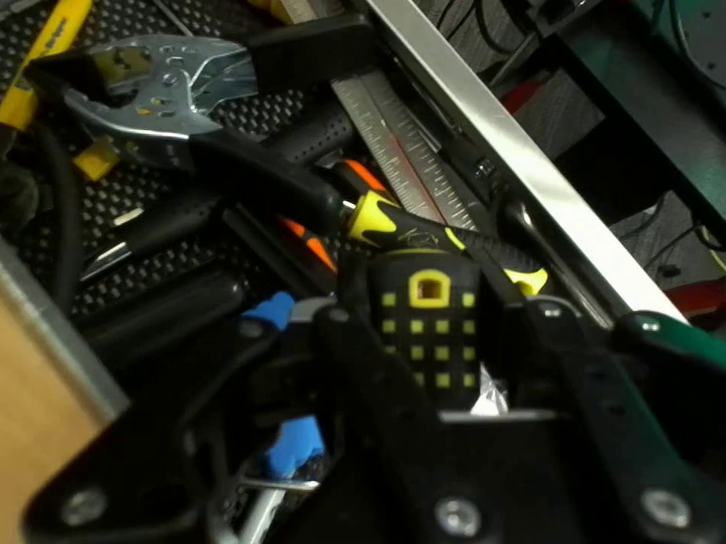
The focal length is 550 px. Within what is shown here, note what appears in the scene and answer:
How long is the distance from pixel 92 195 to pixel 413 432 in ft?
0.733

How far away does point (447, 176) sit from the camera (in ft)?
0.926

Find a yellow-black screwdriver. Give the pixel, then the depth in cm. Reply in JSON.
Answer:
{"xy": [436, 238], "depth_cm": 24.6}

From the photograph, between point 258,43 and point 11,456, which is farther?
point 258,43

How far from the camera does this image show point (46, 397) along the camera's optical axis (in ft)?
0.413

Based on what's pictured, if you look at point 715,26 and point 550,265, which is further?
point 715,26

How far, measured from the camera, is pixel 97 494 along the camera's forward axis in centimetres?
7.6

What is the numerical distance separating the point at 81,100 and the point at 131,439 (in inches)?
7.63

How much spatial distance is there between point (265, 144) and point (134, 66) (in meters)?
0.066

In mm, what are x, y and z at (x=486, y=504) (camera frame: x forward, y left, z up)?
(70, -15, -29)

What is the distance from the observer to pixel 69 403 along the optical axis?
127mm

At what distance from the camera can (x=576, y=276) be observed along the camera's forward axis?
0.260m

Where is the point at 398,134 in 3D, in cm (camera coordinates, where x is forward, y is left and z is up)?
(27.7, -1.7, 6.8)

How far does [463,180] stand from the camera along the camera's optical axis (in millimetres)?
285

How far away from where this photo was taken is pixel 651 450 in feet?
0.262

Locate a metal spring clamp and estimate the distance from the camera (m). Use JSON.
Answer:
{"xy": [172, 91], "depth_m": 0.234}

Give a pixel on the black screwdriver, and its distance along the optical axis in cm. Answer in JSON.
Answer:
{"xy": [441, 341], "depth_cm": 14.6}

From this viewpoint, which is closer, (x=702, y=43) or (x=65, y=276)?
(x=65, y=276)

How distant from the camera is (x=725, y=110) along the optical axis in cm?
35.3

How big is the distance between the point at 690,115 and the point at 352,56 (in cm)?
23.0
